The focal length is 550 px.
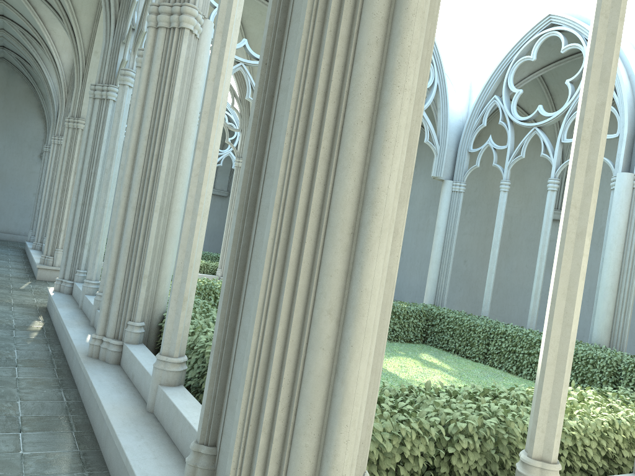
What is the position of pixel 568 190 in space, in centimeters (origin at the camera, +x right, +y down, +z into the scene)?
(151, -28, 330)

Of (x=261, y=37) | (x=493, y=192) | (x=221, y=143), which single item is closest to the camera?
(x=261, y=37)

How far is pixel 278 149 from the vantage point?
2.56 m

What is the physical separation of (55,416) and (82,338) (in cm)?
168

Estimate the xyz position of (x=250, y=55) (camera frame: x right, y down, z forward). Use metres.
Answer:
(-1.35, -3.69, 11.12)

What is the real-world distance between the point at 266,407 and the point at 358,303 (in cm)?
58

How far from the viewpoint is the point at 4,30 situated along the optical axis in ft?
64.7

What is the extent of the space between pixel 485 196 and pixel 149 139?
49.2ft

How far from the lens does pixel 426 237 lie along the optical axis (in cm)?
2092

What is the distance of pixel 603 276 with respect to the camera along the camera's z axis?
9938mm

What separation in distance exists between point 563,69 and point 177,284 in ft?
45.2

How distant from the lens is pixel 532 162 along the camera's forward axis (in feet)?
56.4

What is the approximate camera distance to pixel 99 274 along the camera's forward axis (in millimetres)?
8402

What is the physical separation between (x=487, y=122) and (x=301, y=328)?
721 inches

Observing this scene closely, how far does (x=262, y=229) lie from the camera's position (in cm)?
258

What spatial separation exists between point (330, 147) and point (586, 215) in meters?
1.82

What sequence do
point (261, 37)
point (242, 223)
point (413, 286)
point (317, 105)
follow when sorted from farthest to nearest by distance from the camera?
point (413, 286)
point (261, 37)
point (242, 223)
point (317, 105)

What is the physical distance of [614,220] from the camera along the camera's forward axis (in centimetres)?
989

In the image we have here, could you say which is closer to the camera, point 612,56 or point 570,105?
point 612,56

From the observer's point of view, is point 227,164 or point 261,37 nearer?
point 261,37

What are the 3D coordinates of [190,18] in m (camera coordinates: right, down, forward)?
(-1.29, -2.22, 5.57)

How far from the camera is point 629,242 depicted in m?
9.84

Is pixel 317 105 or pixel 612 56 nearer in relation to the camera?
pixel 317 105
